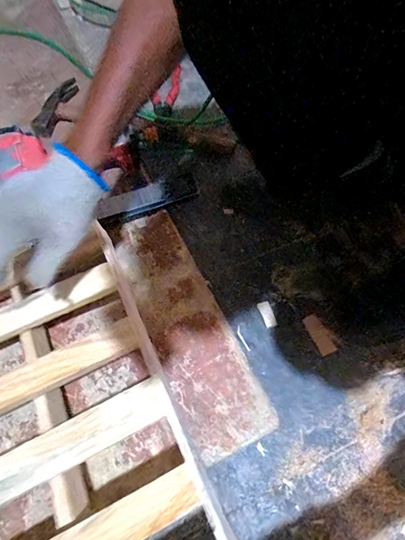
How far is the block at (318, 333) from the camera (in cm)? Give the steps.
Endpoints: (310, 314), (333, 353)
Actual size ≈ 6.7 cm
Size in the image = √((333 − 310)² + (353 − 314)²) = 45 px
Focal length ≈ 340 px
Depth = focal length × actual size ÷ size in the image = 340 × 6.7 ÷ 45 = 50.6 cm
